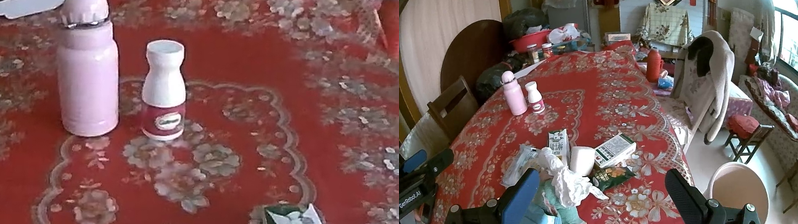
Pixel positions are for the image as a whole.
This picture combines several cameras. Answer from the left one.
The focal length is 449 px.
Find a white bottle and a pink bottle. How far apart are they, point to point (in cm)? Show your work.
White bottle: at (164, 89), depth ≈ 47.8 cm
Pink bottle: at (88, 68), depth ≈ 46.2 cm
Offset across the image ≈ 8.3 cm
Depth offset = 47.8 - 46.2 = 1.6 cm
Distance = sqrt(offset across the image^2 + depth offset^2) = sqrt(8.3^2 + 1.6^2) = 8.5 cm
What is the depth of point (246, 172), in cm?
47.4
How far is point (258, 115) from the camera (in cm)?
56.9
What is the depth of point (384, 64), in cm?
74.2
